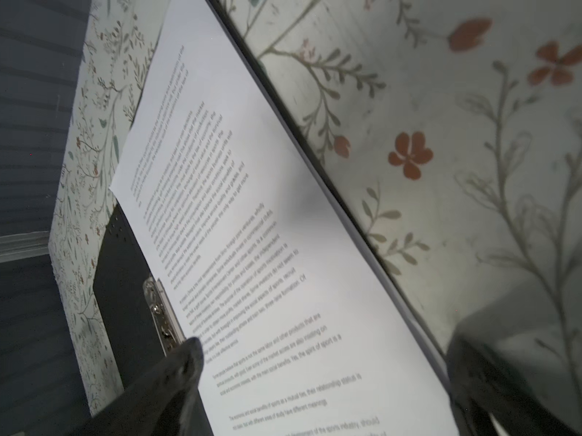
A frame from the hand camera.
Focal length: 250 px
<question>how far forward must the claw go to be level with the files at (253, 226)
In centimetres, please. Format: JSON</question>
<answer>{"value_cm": 7.2}</answer>
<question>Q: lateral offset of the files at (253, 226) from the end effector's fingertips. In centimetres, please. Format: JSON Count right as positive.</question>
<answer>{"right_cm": -4.4}</answer>
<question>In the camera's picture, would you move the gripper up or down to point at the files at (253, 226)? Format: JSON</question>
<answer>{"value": "up"}</answer>
